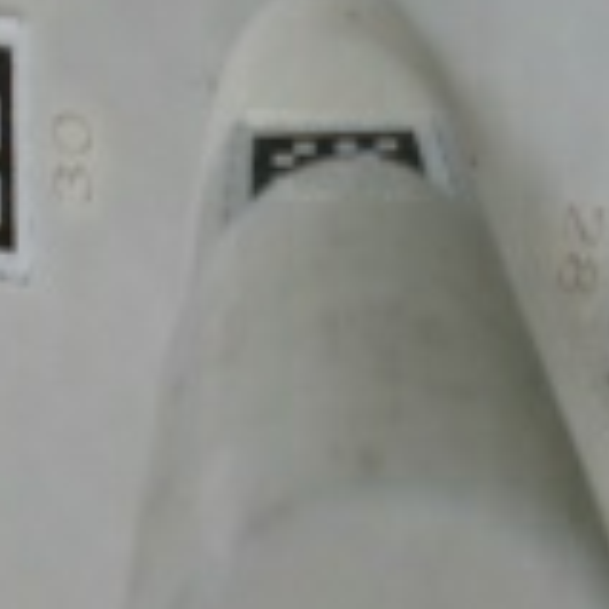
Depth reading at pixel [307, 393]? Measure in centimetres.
6.2 cm
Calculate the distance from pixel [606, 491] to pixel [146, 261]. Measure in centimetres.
8.5 cm
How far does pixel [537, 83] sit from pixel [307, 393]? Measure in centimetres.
9.7 cm
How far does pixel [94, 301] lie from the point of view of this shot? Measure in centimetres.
15.6 cm
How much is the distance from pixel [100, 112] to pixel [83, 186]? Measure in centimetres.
0.8 cm
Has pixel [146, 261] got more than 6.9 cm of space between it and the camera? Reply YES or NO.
YES
